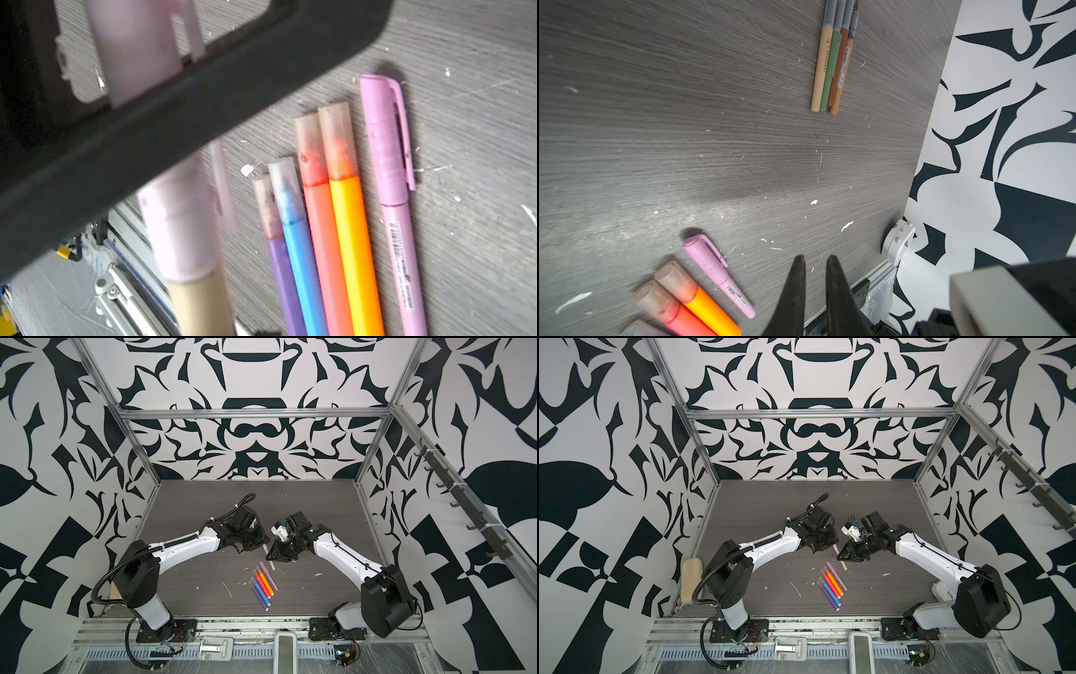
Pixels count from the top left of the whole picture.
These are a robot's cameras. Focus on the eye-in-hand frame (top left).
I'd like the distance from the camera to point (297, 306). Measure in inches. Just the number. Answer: 9.7
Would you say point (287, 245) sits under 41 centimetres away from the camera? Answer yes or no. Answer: Yes.
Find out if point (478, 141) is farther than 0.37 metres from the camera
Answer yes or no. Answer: No.
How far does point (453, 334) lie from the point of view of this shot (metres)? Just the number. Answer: 0.200
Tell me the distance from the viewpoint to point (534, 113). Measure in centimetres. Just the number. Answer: 15.5
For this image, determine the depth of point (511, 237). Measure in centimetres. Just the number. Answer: 17.2
